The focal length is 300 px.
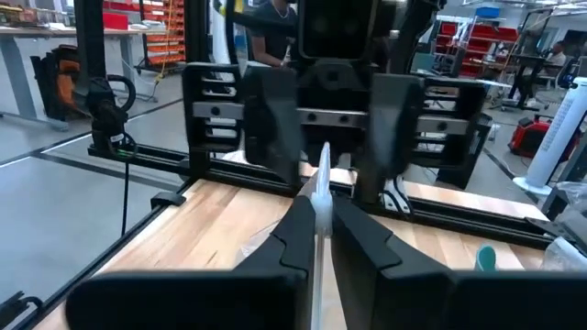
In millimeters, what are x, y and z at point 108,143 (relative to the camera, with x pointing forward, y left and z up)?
(668, 416, 43)

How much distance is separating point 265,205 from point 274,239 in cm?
52.6

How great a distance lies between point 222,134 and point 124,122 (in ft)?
1.927

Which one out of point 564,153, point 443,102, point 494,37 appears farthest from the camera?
point 494,37

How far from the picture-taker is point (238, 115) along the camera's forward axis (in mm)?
192

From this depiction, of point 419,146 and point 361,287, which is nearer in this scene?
point 361,287

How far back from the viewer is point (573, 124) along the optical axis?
216.2cm

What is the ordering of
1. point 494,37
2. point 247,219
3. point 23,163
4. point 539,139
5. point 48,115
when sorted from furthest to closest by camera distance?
point 494,37 > point 539,139 > point 48,115 > point 23,163 > point 247,219

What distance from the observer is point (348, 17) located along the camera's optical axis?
0.179m

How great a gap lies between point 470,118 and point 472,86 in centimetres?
2.0

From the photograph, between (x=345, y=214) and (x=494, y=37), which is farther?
(x=494, y=37)

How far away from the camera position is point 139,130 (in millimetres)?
2665

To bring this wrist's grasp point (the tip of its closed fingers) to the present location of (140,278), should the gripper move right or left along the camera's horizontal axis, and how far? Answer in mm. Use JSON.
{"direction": "left", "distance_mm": 28}

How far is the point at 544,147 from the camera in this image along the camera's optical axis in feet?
7.630

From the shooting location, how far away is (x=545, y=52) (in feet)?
12.936

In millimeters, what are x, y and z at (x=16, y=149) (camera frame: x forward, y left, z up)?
(2108, 1984, 89)

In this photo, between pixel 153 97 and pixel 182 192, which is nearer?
pixel 182 192

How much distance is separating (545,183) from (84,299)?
3137 millimetres

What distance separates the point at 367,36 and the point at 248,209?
44.6 centimetres

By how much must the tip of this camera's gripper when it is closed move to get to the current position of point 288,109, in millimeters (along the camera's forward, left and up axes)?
(43, 12, 46)

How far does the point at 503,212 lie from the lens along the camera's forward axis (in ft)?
2.100

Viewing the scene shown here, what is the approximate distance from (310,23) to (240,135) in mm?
84

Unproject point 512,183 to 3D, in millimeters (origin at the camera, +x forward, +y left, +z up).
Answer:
(2524, -1897, -185)

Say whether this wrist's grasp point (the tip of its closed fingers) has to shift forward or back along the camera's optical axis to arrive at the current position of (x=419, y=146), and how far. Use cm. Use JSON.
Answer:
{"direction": "forward", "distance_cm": 8.7}

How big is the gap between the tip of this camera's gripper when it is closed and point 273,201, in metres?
0.508

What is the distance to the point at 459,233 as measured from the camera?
0.571m

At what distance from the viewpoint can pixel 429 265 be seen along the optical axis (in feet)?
0.197
